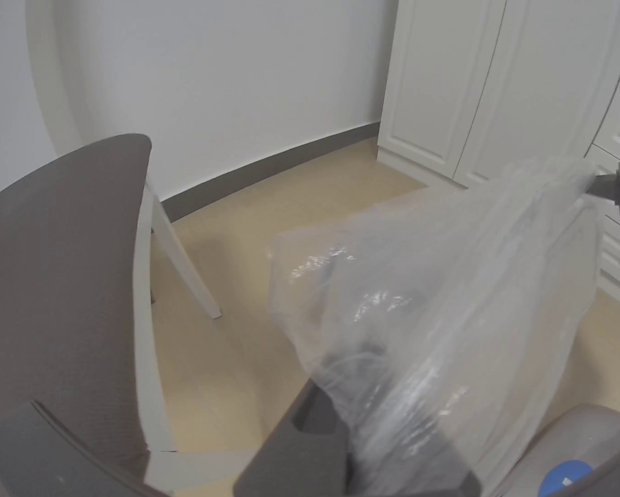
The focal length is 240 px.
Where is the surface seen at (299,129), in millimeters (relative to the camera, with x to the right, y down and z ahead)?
(-57, -499, 936)

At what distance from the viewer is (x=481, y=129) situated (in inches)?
24.16

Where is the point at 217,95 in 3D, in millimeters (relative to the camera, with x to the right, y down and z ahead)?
(-311, -469, 646)

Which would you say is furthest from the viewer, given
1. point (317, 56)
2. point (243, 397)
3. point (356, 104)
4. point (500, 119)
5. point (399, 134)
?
point (356, 104)

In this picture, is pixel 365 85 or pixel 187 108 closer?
pixel 187 108

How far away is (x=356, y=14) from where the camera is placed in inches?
27.19

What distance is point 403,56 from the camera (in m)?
0.678

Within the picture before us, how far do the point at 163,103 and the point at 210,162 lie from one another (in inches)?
10.09

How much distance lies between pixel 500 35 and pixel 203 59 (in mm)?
909

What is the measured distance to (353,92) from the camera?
976 millimetres

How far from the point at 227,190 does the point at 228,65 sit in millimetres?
449

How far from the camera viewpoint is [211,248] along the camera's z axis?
0.733 m

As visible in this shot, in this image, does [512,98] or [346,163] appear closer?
[512,98]

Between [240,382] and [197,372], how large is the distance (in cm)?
10.2

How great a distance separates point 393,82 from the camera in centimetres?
77.2

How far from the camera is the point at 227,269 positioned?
26.66 inches

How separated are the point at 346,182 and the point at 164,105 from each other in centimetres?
71.7

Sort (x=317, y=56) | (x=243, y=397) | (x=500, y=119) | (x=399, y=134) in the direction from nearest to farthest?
(x=243, y=397), (x=500, y=119), (x=317, y=56), (x=399, y=134)

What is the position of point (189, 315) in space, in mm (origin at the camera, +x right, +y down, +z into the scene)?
(-310, 173, 582)

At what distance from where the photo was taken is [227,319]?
574 mm

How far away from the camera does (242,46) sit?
1.906 feet

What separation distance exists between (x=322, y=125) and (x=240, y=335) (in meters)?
0.916

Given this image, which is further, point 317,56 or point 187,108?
point 317,56
